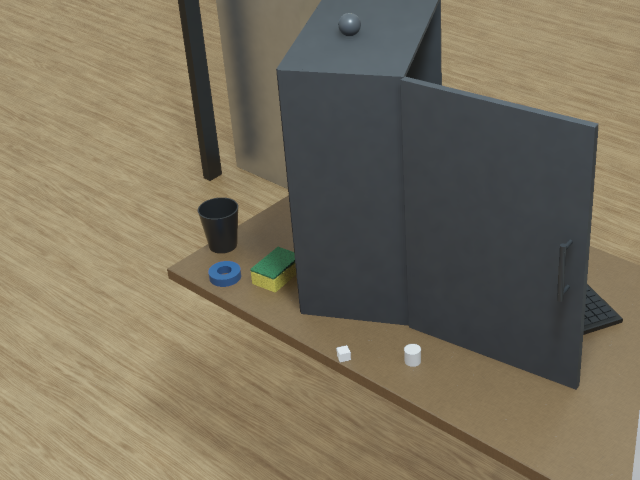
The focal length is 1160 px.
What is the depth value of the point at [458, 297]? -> approximately 2.21 m
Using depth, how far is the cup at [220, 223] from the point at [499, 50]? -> approximately 2.76 m
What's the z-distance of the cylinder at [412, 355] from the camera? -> approximately 2.22 m
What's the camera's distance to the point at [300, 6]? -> approximately 3.68 m
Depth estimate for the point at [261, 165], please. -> approximately 4.20 m
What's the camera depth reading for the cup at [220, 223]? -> approximately 2.54 m
